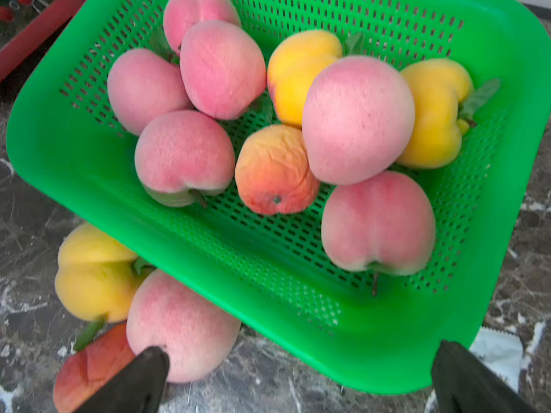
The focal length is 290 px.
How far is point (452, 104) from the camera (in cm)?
21.3
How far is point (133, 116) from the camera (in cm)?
26.7
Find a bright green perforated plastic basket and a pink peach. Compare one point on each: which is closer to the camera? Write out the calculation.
Bright green perforated plastic basket: pixel (374, 355), depth ≈ 15.8 cm
Pink peach: pixel (176, 321), depth ≈ 19.4 cm
Comparison: 15.8 < 19.4
Closer: bright green perforated plastic basket
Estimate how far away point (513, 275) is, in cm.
24.4
